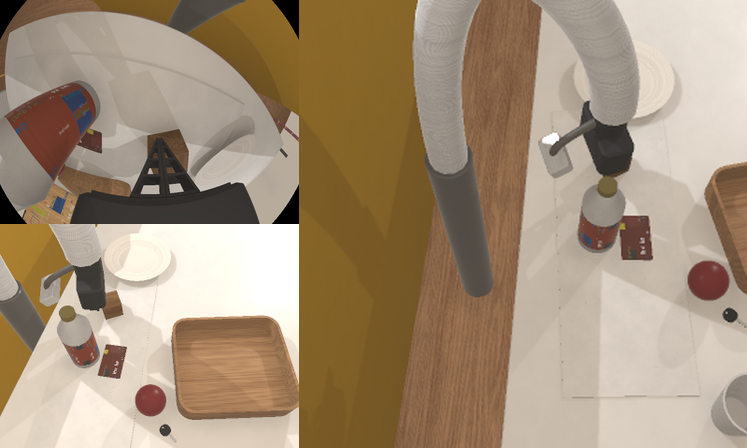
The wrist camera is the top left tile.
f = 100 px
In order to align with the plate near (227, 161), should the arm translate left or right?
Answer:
Right.
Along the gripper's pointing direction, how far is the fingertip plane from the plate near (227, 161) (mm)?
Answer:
About 26mm.
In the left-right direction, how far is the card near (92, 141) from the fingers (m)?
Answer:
0.113m to the left.
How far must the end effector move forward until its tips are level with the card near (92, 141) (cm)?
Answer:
About 2.4cm.
